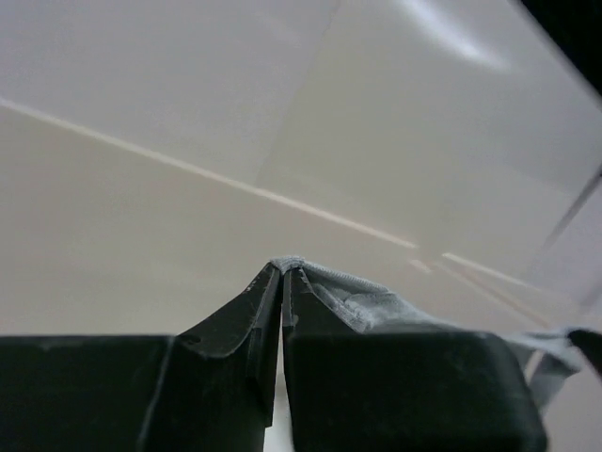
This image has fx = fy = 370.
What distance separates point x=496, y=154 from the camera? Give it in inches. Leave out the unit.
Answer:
34.3
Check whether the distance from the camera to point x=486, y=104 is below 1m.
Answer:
yes
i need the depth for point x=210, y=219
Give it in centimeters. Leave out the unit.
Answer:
72.3
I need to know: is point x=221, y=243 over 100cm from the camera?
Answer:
no
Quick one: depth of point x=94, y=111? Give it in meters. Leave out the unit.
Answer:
0.566
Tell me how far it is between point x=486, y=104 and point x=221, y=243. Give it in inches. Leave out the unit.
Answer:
25.6
